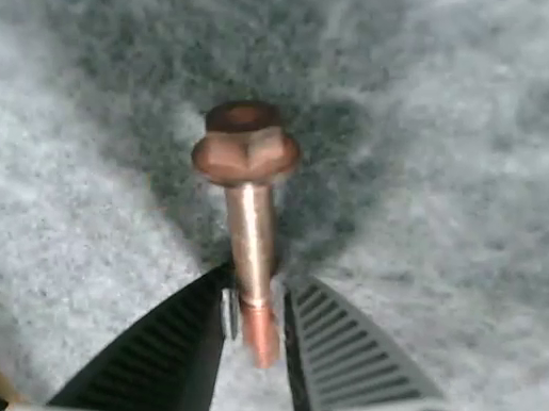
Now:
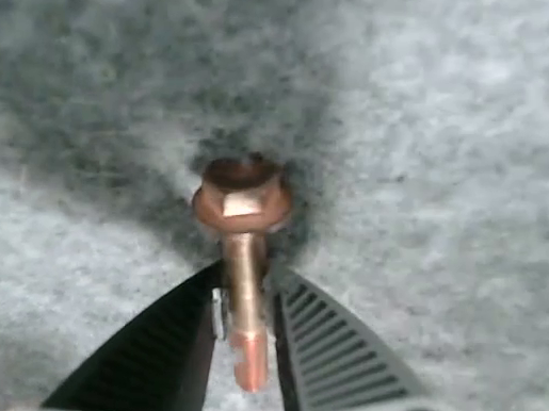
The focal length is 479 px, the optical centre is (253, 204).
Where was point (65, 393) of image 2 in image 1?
on the gripper
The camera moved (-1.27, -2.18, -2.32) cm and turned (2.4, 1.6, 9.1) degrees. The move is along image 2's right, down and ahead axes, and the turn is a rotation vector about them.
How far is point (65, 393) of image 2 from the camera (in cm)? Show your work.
Match in image 1: it moves with the camera, so can't triangulate
Estimated depth ≈ 8.5 cm
